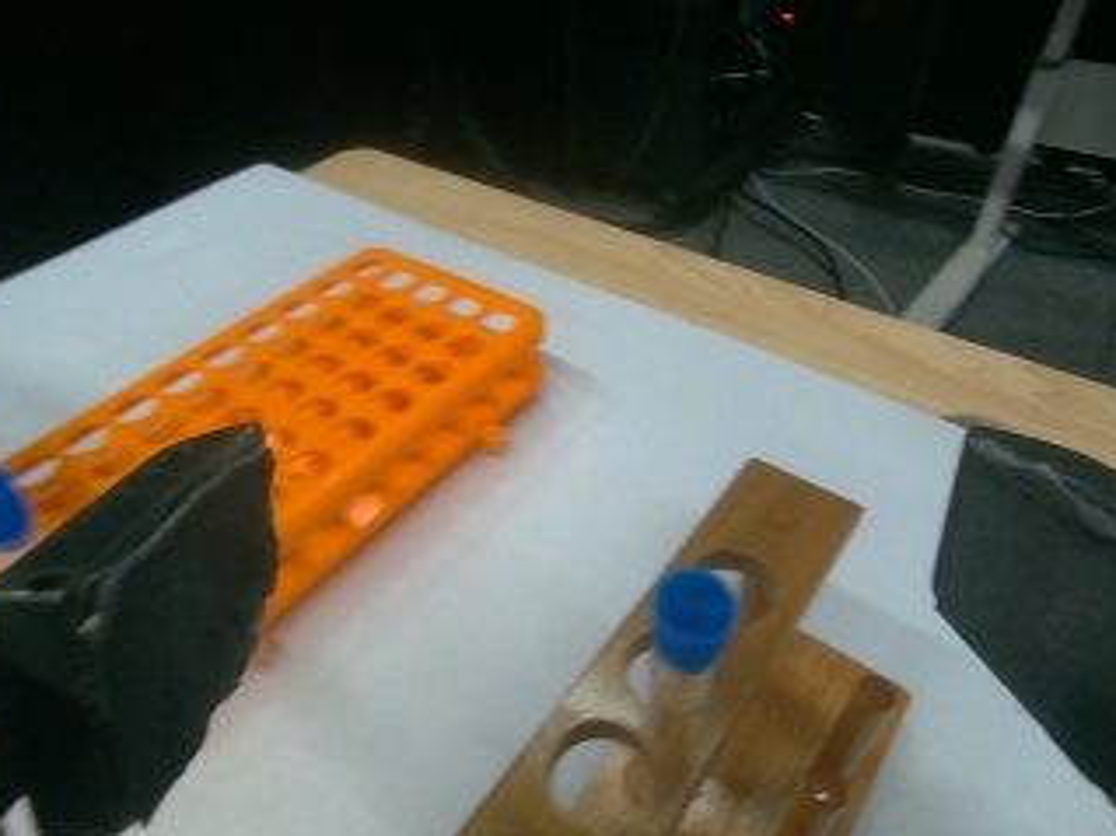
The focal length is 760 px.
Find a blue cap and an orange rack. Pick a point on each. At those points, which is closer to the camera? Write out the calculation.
Blue cap: at (694, 606), depth ≈ 14.6 cm
Orange rack: at (383, 369), depth ≈ 33.0 cm
Depths: 14.6 < 33.0
Answer: blue cap
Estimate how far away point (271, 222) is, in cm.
54.2
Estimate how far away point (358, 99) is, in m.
1.540
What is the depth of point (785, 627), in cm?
18.6
